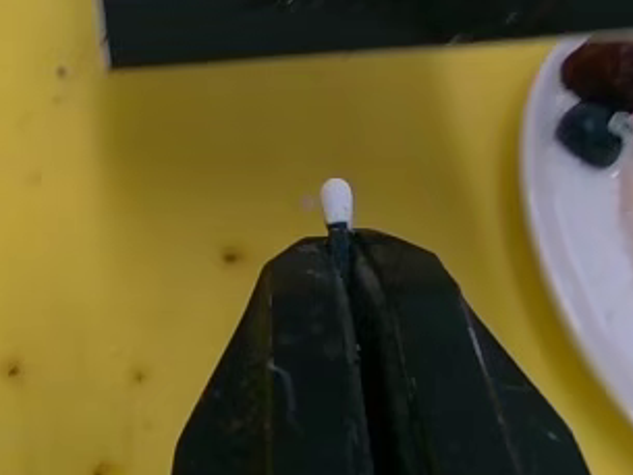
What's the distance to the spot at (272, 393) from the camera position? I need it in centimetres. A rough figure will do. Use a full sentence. The distance from the camera to the spot at (272, 393) is 7 centimetres.
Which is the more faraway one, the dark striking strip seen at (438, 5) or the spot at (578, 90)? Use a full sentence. When the dark striking strip seen at (438, 5) and the spot at (578, 90) are compared by camera distance, the farther is the spot at (578, 90).
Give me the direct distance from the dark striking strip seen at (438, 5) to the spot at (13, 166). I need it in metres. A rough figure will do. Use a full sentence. The distance of the dark striking strip seen at (438, 5) from the spot at (13, 166) is about 0.08 metres.
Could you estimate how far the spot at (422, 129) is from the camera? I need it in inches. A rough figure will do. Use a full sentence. The distance from the camera to the spot at (422, 129) is 7 inches.
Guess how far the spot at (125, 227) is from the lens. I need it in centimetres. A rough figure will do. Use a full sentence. The estimated depth of the spot at (125, 227) from the camera is 14 centimetres.
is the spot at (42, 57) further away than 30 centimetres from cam No.
